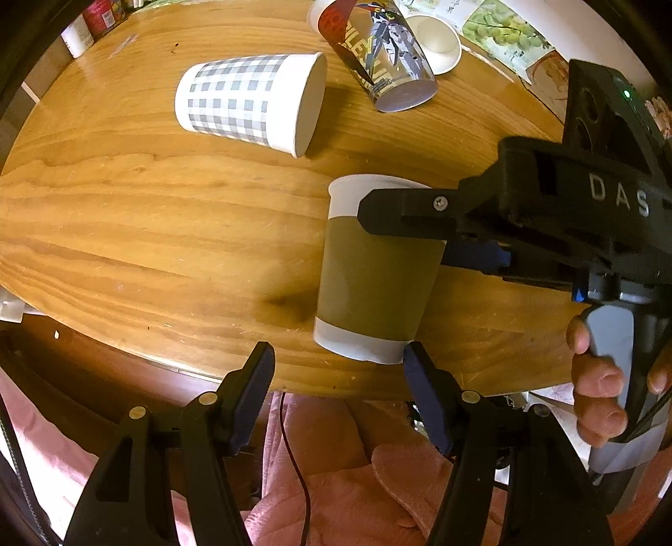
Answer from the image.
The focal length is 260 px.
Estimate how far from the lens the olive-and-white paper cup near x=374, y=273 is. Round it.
4 inches
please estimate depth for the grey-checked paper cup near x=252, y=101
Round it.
4 inches
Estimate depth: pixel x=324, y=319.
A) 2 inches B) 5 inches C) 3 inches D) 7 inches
B) 5 inches
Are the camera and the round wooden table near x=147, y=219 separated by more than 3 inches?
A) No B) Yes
B) Yes
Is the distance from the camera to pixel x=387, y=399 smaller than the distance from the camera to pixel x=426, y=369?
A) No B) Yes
A) No
